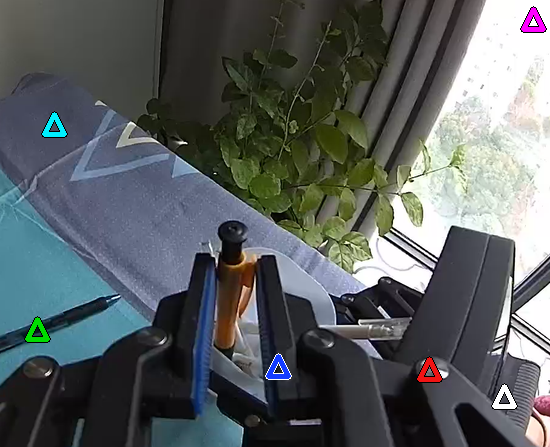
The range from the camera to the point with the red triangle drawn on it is 0.073 m.
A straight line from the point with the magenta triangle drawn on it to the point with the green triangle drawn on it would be 0.867 m long.
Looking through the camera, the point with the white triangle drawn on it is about 0.120 m away.
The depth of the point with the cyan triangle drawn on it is 0.362 m.
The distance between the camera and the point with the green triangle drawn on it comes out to 0.223 m.
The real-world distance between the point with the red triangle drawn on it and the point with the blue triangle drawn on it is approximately 0.034 m.
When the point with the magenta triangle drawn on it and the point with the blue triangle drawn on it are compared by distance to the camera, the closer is the point with the blue triangle drawn on it.
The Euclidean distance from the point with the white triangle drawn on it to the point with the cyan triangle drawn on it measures 0.460 m.
